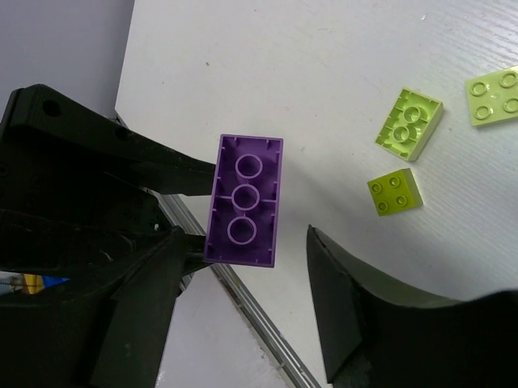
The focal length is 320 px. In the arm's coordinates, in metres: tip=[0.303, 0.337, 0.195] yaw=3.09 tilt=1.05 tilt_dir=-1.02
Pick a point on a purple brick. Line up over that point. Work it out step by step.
Purple brick: at (241, 229)
Spot straight below the gripper: (245, 233)
Offset right in the image ≈ 0.000 m
Offset up in the image ≈ 0.002 m
Image right, in the arm's axes = (cos(yaw), sin(yaw)) = (cos(3.09), sin(3.09)) = (-0.999, 0.052)
Image up, in the arm's axes = (-sin(yaw), cos(yaw)) = (-0.052, -0.999)
Move = offset right × image right + offset up × image up = 0.000 × (-0.999, 0.052) + 0.002 × (-0.052, -0.999) = (0.000, -0.002) m
Goal = tip + move = (0.303, 0.337) + (0.000, -0.002) = (0.303, 0.335) m
Length of the move = √(0.000² + (-0.002)²) = 0.002 m
Already lined up (within 0.02 m)? 0.002 < 0.02, so yes
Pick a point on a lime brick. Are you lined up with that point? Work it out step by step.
Lime brick: at (491, 93)
Spot straight below the gripper: (245, 233)
Offset right in the image ≈ 0.069 m
Offset up in the image ≈ 0.081 m
Image right, in the arm's axes = (cos(yaw), sin(yaw)) = (cos(3.09), sin(3.09)) = (-0.999, 0.052)
Image up, in the arm's axes = (-sin(yaw), cos(yaw)) = (-0.052, -0.999)
Move = offset right × image right + offset up × image up = 0.069 × (-0.999, 0.052) + 0.081 × (-0.052, -0.999) = (-0.073, -0.077) m
Goal = tip + move = (0.303, 0.337) + (-0.073, -0.077) = (0.230, 0.260) m
Length of the move = √((-0.073)² + (-0.077)²) = 0.106 m
Lined up (within 0.02 m)? 0.106 ≥ 0.02, so no
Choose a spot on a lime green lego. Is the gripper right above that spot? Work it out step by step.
Lime green lego: at (416, 113)
Spot straight below the gripper: (245, 233)
Offset right in the image ≈ 0.021 m
Offset up in the image ≈ 0.073 m
Image right, in the arm's axes = (cos(yaw), sin(yaw)) = (cos(3.09), sin(3.09)) = (-0.999, 0.052)
Image up, in the arm's axes = (-sin(yaw), cos(yaw)) = (-0.052, -0.999)
Move = offset right × image right + offset up × image up = 0.021 × (-0.999, 0.052) + 0.073 × (-0.052, -0.999) = (-0.025, -0.072) m
Goal = tip + move = (0.303, 0.337) + (-0.025, -0.072) = (0.278, 0.265) m
Length of the move = √((-0.025)² + (-0.072)²) = 0.076 m
Lined up (within 0.02 m)? 0.076 ≥ 0.02, so no
